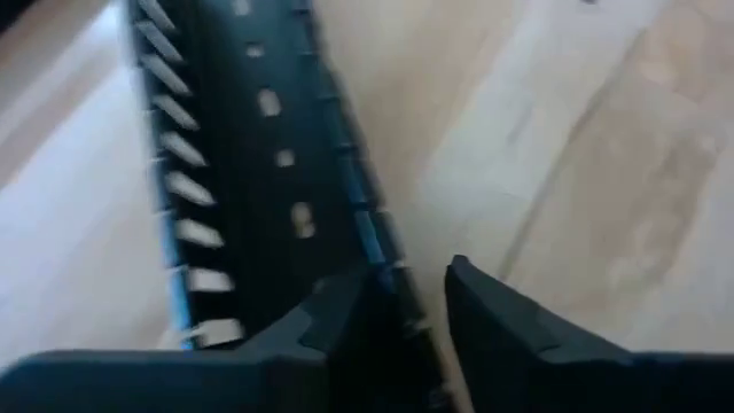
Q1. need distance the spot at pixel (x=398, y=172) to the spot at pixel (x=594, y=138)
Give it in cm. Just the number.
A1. 7.3

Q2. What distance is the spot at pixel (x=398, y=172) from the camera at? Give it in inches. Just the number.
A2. 5.3

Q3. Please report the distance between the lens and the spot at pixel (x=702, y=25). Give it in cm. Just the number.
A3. 14.5

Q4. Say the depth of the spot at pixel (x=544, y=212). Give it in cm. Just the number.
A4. 12.8

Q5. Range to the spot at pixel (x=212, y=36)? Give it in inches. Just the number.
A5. 5.8

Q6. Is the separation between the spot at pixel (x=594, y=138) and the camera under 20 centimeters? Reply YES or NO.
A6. YES

